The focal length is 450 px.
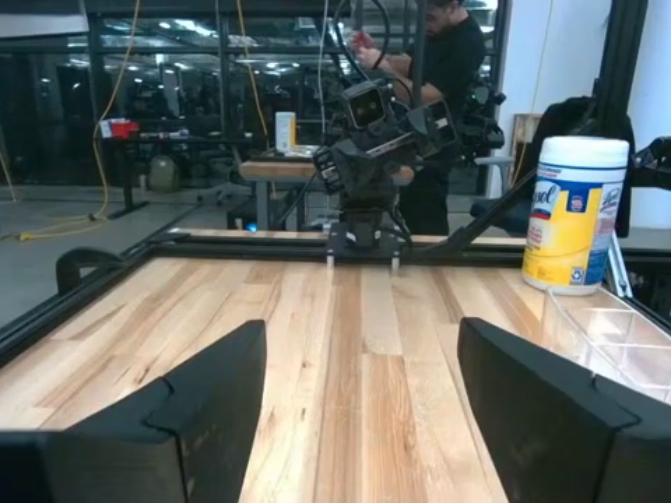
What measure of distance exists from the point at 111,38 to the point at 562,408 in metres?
5.468

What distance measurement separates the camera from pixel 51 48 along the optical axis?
14.746 ft

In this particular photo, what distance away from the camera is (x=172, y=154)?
15.709ft

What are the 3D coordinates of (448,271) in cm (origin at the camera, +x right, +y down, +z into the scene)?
(18.0, 3.3, 73.2)

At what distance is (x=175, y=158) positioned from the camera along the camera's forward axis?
4802 mm

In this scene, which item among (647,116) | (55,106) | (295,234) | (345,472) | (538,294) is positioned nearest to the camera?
(345,472)

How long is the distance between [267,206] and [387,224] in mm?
1373

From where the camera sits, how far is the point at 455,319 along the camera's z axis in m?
0.564

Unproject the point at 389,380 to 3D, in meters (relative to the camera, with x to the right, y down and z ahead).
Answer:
(0.052, 0.125, 0.437)

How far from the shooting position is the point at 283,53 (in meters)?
4.565

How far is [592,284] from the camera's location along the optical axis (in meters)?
0.637

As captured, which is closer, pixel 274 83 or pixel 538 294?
pixel 538 294

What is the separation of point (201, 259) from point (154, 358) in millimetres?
321

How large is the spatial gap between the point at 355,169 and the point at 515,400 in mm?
503

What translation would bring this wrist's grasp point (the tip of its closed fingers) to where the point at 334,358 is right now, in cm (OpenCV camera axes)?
(-0.9, 9.2, 36.5)

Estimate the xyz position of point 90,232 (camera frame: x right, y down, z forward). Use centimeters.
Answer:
(-200.3, -15.4, 364.1)

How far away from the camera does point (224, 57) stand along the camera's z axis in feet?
14.952

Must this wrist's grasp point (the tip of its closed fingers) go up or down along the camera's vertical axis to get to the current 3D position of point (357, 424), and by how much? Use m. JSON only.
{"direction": "down", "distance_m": 0.124}

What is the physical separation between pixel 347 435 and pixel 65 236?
3.986 m

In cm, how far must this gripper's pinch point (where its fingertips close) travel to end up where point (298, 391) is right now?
32.9

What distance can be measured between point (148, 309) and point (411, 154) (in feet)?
1.290

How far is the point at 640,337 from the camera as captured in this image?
52.9cm

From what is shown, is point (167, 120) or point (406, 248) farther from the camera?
point (167, 120)

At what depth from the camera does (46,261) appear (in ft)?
10.318

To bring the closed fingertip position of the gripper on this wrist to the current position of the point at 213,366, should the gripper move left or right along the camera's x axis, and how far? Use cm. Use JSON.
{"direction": "left", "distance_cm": 2.9}

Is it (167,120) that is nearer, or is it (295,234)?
(295,234)

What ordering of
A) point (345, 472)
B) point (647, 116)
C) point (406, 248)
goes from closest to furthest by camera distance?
point (345, 472)
point (406, 248)
point (647, 116)
